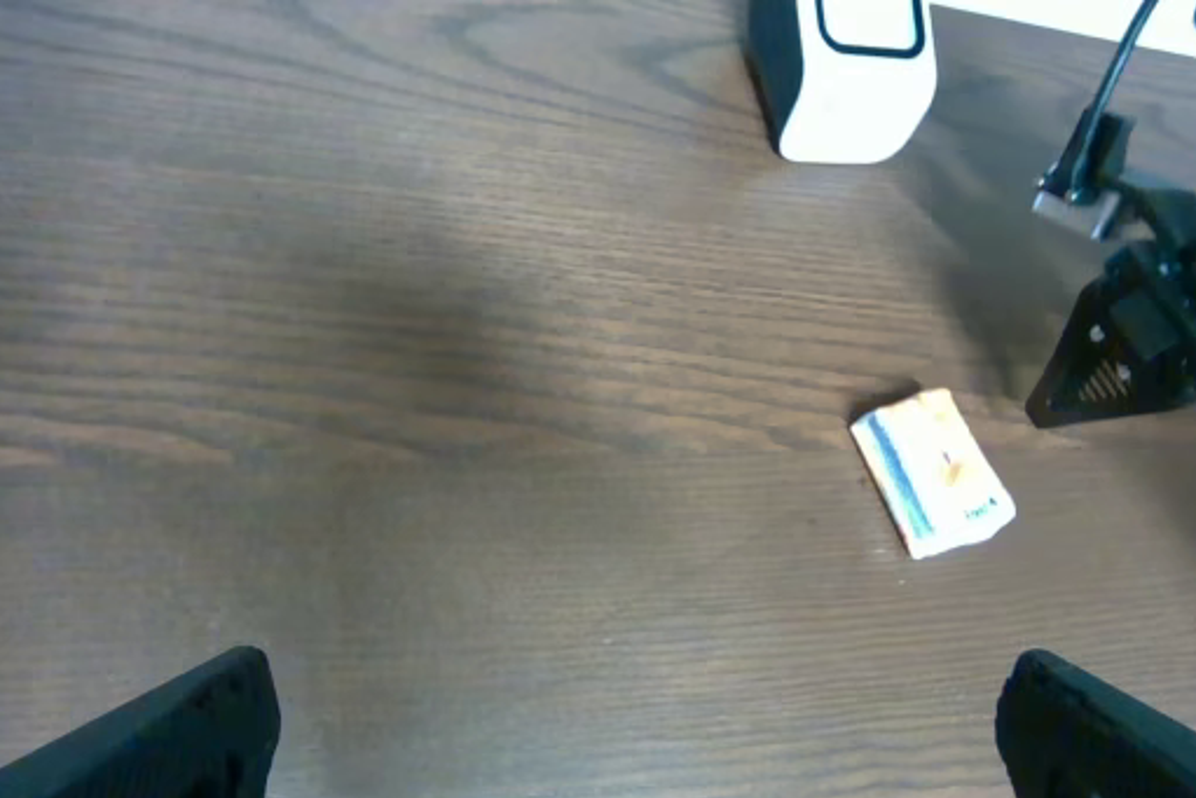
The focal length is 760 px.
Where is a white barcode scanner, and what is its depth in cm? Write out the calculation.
Location: (836, 50)
Endpoints: (757, 81), (935, 81)
Span in pixels = 935 − 757 = 178 px
Physical span ≈ 10.2 cm
Depth = focal length × physical span ÷ span in pixels = 760 × 10.2 ÷ 178 = 43.6 cm
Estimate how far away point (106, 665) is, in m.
0.27
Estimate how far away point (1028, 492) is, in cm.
41.5
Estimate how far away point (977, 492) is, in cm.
37.7
